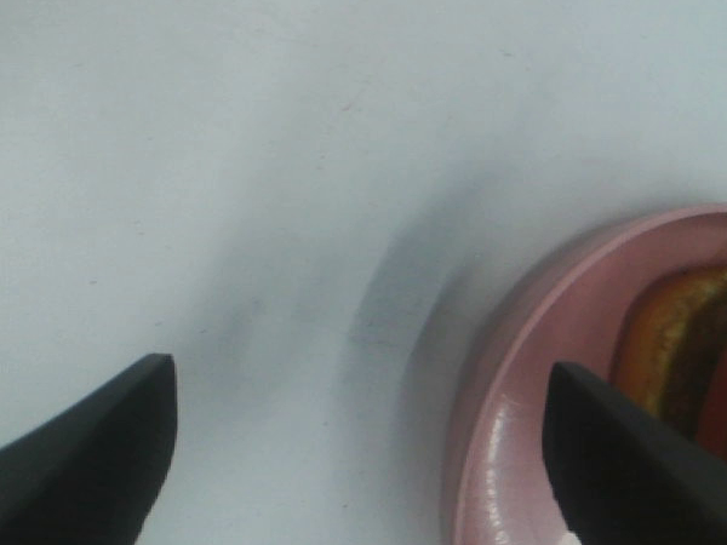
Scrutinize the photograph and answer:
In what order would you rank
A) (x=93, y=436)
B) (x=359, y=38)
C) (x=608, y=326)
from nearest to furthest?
(x=93, y=436)
(x=359, y=38)
(x=608, y=326)

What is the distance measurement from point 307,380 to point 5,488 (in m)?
0.137

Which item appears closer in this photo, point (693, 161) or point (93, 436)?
point (93, 436)

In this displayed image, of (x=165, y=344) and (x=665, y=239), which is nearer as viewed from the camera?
(x=165, y=344)

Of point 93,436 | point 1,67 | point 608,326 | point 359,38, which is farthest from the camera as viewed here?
point 608,326

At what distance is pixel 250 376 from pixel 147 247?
2.02 inches

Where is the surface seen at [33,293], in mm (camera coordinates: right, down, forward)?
(-97, 6, 180)

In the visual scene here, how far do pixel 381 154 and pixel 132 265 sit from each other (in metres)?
0.086

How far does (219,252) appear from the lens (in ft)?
0.623

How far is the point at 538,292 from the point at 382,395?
6.3 cm

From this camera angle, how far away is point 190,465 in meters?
0.194

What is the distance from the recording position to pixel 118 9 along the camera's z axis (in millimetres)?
174

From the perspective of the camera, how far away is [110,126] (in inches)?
6.99

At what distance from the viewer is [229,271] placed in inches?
7.53

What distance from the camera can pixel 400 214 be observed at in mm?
204

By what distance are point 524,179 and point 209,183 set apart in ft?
0.359

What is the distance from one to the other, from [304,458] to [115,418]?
0.410 feet

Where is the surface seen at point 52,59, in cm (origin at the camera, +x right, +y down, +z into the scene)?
(-8.8, -6.0, 17.1)

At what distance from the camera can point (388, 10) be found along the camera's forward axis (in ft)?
0.643

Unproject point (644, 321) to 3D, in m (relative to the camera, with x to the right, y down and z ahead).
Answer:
(0.099, 0.017, 0.215)

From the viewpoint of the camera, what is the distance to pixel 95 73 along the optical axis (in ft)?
0.573

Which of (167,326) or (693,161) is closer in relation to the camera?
(167,326)

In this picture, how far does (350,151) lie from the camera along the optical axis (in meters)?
0.197
